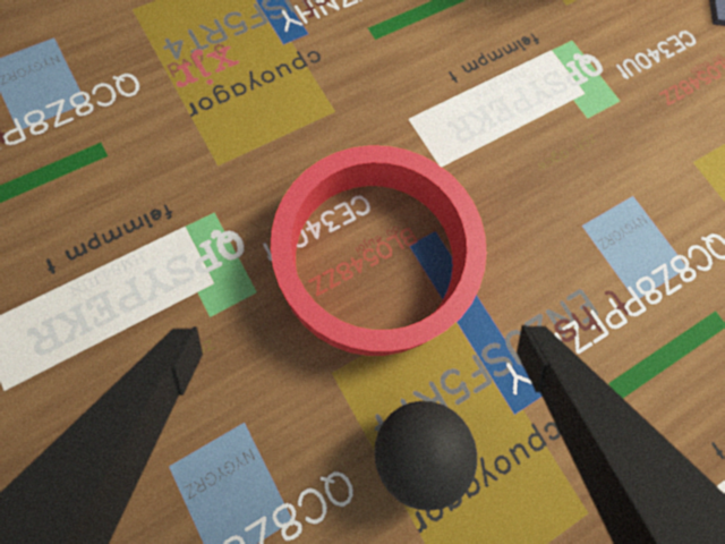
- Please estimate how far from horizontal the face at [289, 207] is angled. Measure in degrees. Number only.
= 0
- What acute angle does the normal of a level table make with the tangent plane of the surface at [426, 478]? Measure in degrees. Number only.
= 69
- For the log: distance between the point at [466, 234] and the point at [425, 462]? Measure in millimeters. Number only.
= 95
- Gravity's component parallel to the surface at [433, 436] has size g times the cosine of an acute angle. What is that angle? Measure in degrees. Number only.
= 67
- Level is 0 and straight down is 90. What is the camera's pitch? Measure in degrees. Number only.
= 74
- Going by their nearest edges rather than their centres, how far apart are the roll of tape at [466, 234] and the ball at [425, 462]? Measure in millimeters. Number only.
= 21
